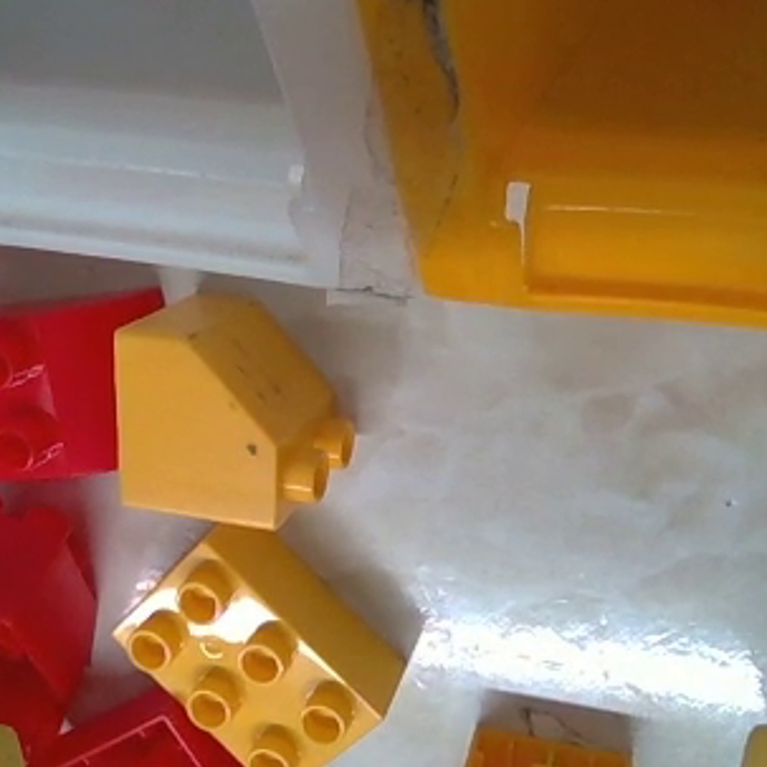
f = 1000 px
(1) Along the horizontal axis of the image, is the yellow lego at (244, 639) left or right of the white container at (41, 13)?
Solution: right
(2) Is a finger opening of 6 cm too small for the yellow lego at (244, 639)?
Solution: no
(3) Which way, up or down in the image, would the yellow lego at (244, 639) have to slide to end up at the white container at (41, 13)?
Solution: up
